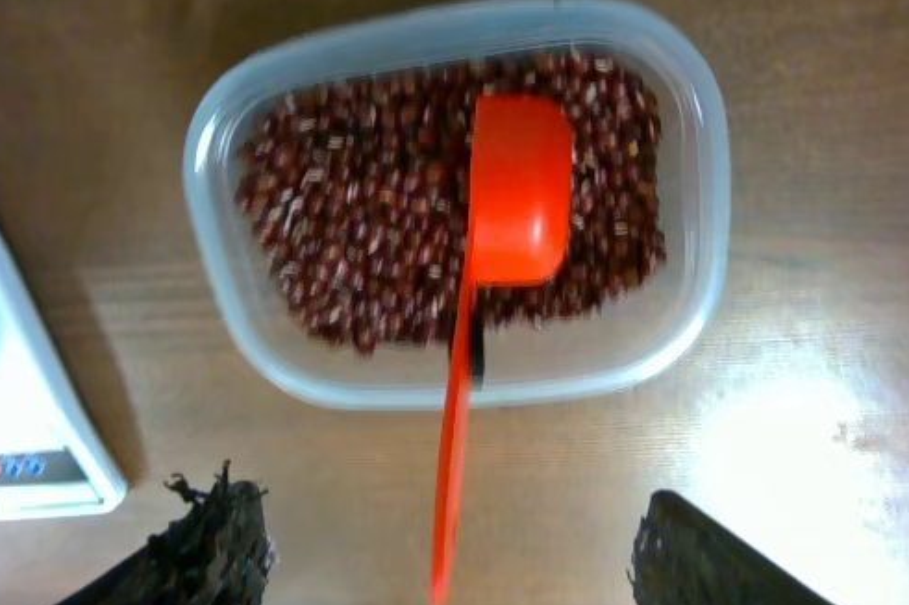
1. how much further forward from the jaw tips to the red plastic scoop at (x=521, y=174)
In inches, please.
3.8
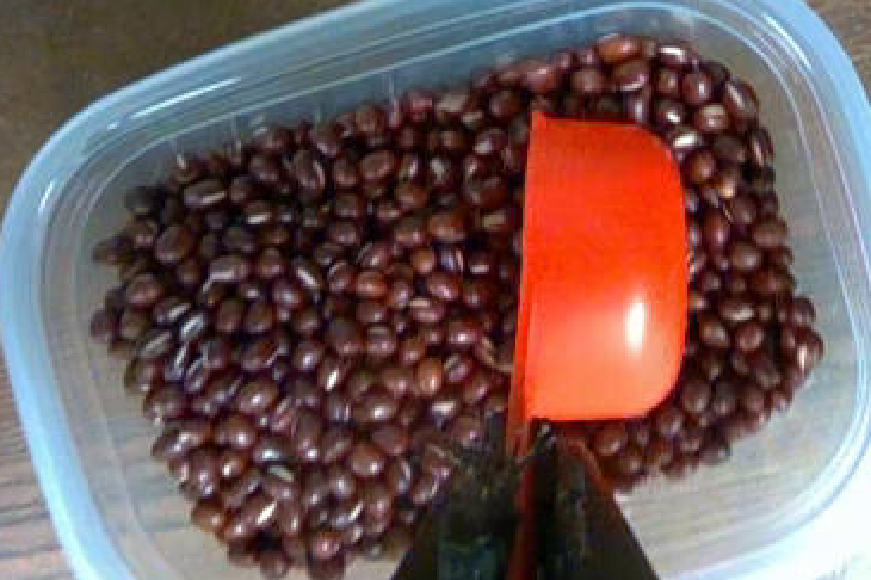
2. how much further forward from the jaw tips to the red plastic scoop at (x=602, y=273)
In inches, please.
1.6
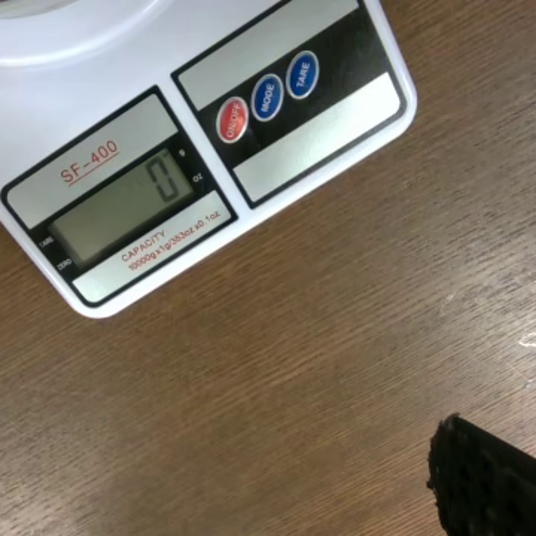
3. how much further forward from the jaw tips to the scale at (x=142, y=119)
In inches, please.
4.0
